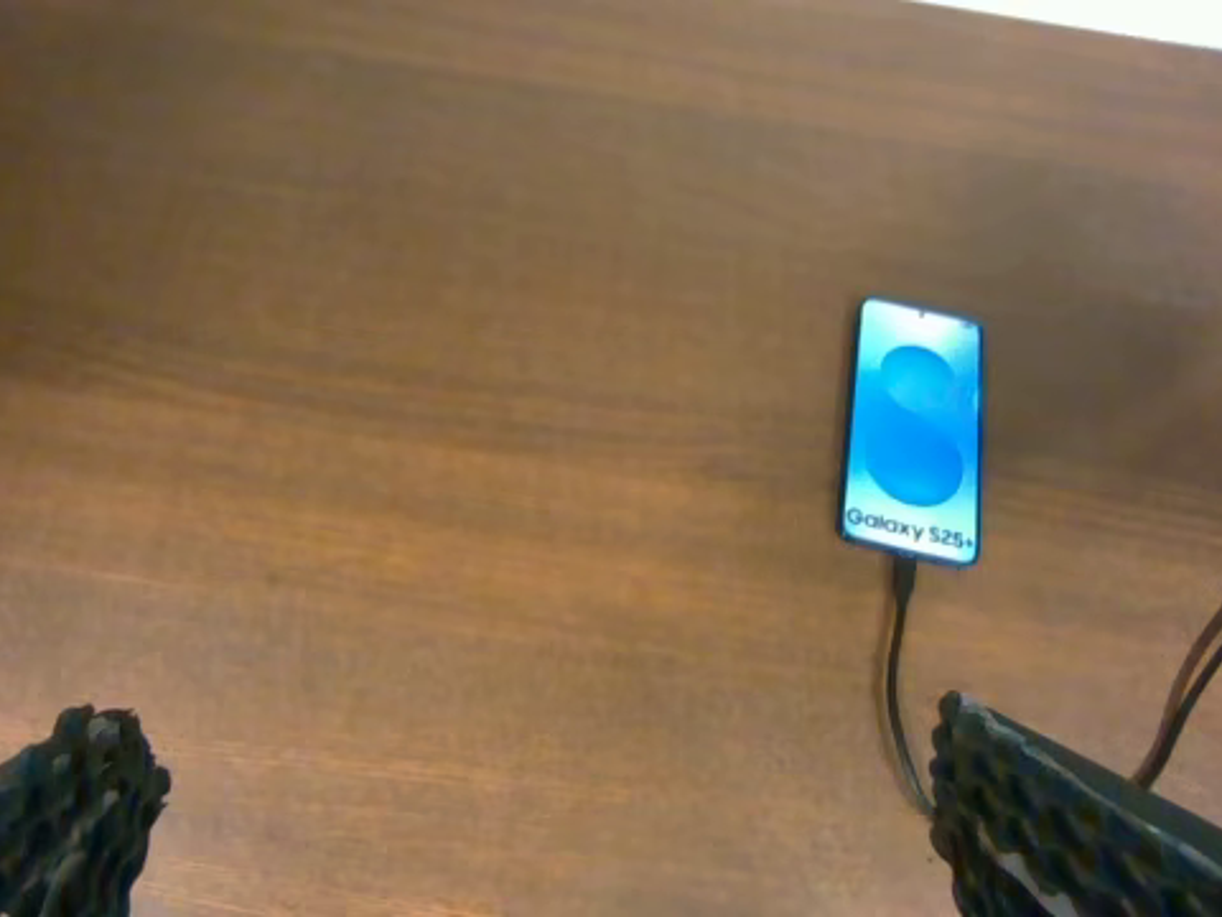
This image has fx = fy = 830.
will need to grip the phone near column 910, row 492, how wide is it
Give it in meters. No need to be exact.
Looks like 0.08 meters.
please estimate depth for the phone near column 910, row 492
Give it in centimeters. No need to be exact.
45 centimeters.
